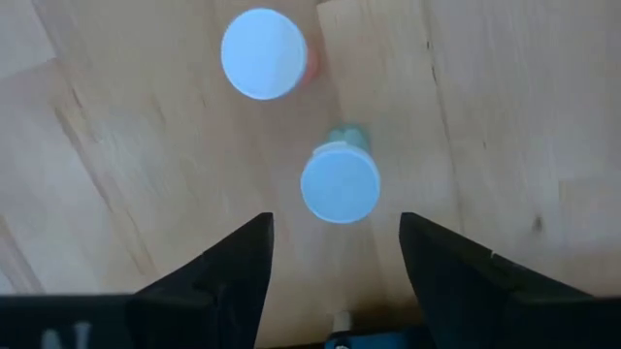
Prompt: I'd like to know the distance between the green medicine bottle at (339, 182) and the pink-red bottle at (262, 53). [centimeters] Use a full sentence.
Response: A straight line from the green medicine bottle at (339, 182) to the pink-red bottle at (262, 53) would be 4.6 centimeters long.

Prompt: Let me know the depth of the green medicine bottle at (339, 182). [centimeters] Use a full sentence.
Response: The depth of the green medicine bottle at (339, 182) is 10.1 centimeters.

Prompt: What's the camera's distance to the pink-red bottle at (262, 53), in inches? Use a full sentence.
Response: The camera is separated from the pink-red bottle at (262, 53) by 3.7 inches.

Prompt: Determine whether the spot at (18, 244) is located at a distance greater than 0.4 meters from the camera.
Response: nope

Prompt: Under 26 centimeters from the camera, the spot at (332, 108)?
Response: yep

